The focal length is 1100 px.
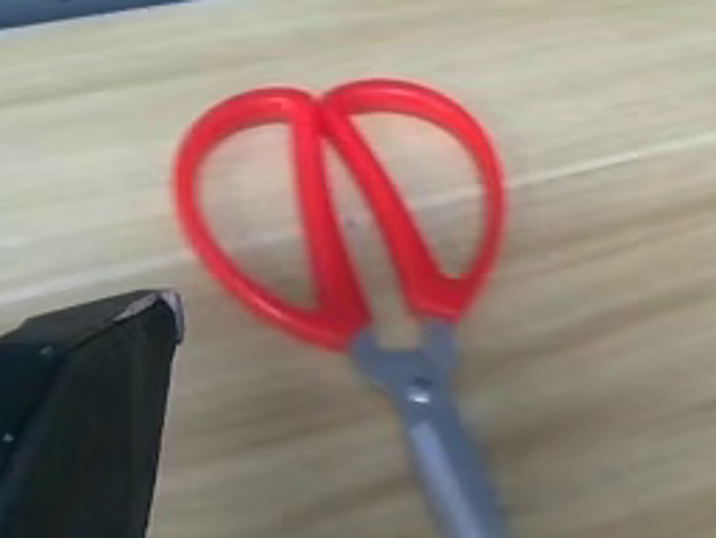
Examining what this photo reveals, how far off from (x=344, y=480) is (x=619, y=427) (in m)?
0.068

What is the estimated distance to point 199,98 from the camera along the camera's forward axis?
319mm

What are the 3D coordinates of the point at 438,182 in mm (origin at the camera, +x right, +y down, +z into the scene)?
(23, -24, 304)

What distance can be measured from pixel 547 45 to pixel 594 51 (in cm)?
1.5

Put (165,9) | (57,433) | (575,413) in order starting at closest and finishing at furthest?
1. (57,433)
2. (575,413)
3. (165,9)

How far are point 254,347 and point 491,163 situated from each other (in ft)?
0.283

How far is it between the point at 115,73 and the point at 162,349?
0.764 ft

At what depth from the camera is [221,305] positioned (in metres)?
0.274

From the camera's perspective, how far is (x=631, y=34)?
0.350 metres

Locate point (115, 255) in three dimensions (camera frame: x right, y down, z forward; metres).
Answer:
(-0.060, -0.004, 0.283)

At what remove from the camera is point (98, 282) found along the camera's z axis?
0.277 meters

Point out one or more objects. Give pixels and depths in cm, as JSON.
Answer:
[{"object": "scissors", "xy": [363, 257], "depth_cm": 28.6}]

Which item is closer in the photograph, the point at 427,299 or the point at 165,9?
the point at 427,299

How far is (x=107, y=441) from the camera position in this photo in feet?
0.289

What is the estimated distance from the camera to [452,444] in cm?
25.1

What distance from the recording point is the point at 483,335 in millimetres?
274

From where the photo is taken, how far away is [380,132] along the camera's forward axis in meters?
0.315

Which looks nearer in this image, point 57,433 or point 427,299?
point 57,433
